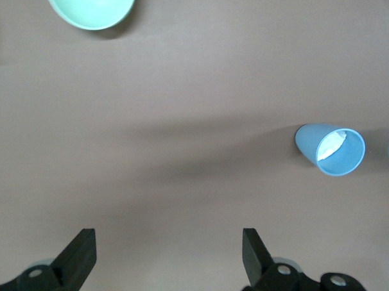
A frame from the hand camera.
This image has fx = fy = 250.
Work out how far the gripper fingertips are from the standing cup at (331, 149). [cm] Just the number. 41.0
